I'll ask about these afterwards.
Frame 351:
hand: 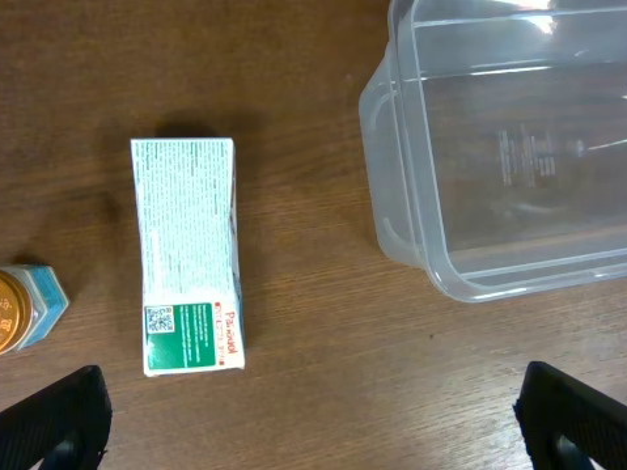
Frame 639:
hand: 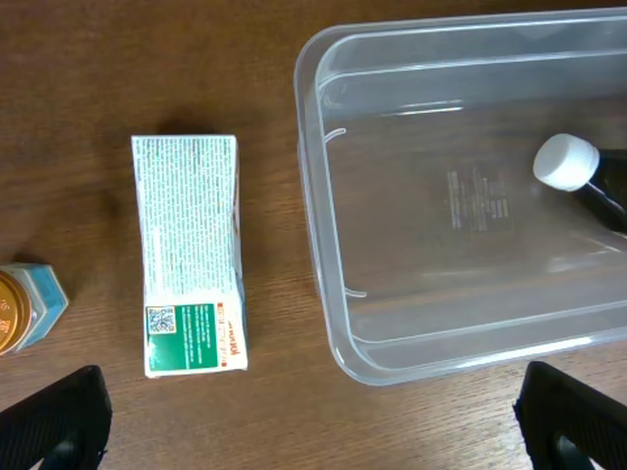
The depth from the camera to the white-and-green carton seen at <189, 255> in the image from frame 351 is 21.5 centimeters.
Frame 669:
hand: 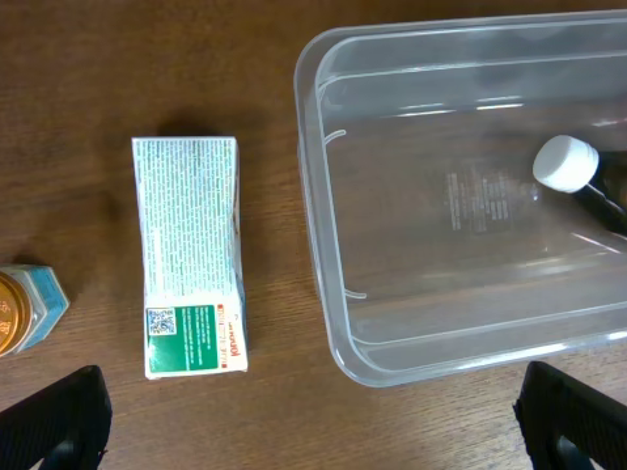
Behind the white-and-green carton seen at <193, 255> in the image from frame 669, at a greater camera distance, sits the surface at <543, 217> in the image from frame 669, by 6.4 centimeters.
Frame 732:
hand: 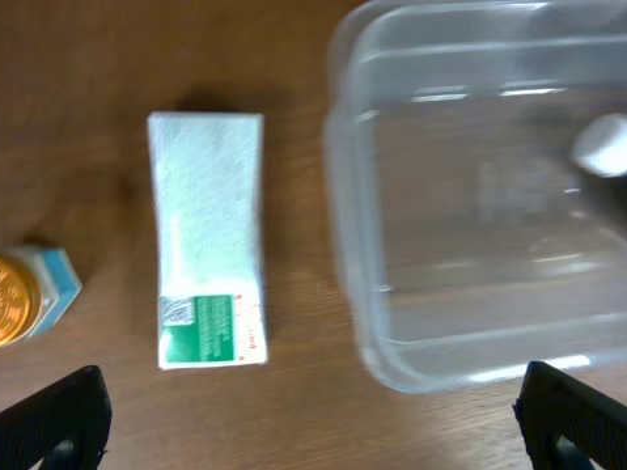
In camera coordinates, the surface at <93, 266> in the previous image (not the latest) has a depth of 23.3 centimeters.
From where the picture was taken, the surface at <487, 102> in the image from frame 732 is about 24.7 centimeters away.
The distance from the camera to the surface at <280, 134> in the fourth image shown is 23.2 centimeters.
